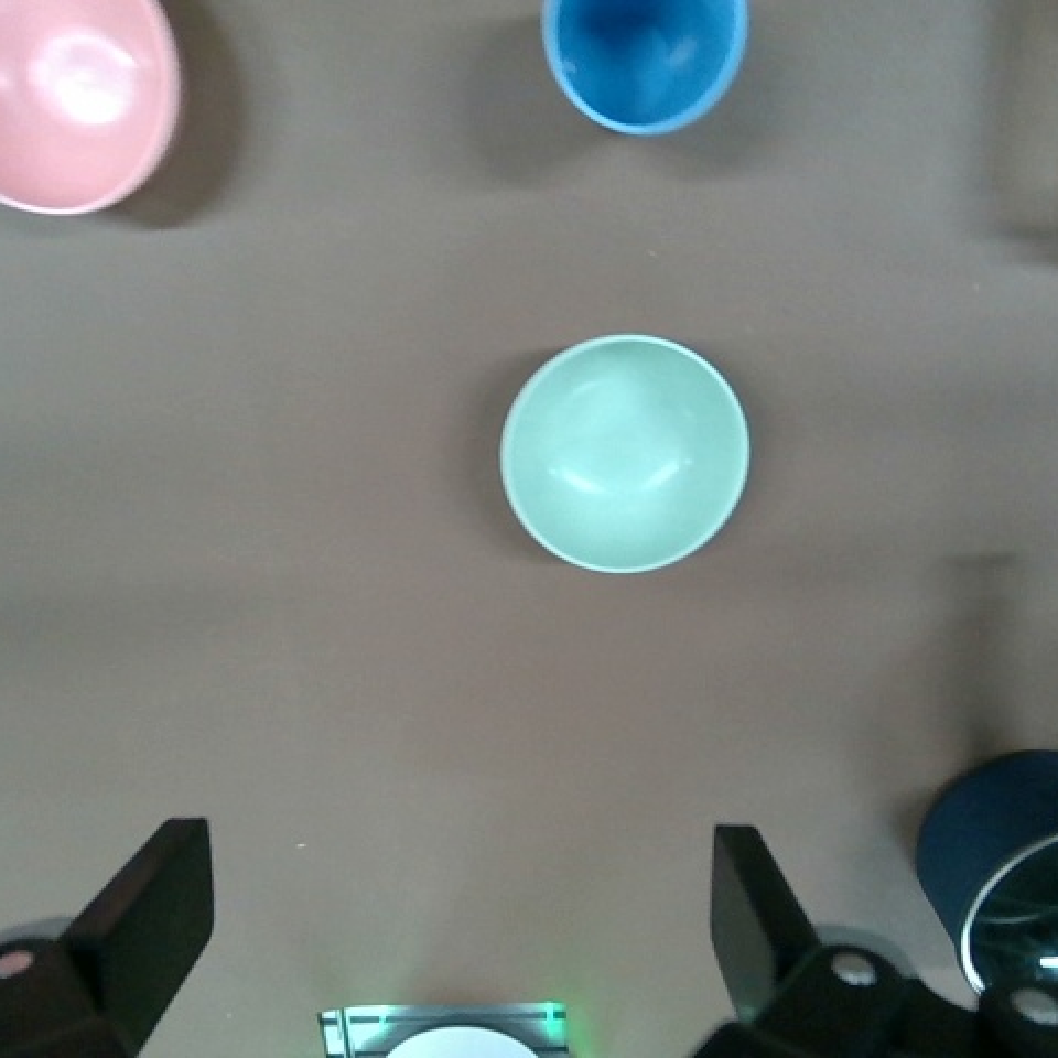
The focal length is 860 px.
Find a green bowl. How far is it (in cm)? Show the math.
Position in the image: (624, 439)
Opposite edges: (501, 454), (748, 454)
Size in the image = 748 - 501 = 247 px
Actual size ≈ 13.8 cm
Depth = focal length × actual size / size in the image = 860 × 13.8 / 247 = 48.0 cm
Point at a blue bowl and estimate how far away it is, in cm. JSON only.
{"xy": [644, 67], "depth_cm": 45.0}
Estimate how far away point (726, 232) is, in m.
0.48
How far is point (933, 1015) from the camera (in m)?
0.10
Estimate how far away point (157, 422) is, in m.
0.52
